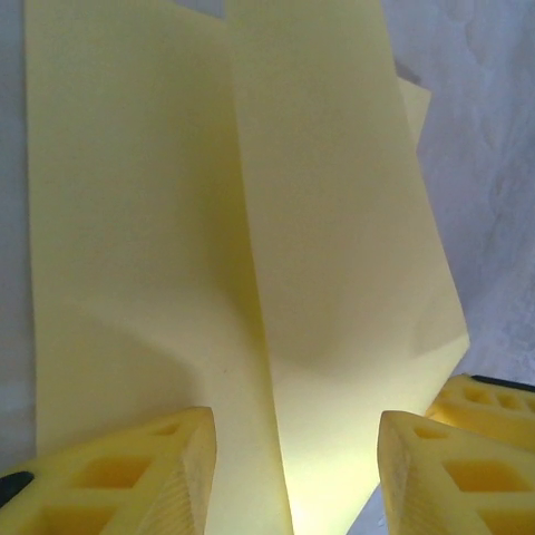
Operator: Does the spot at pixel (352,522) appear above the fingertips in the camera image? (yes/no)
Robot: No.
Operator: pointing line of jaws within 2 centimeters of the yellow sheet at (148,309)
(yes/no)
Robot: No.
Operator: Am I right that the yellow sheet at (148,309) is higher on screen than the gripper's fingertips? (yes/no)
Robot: Yes.
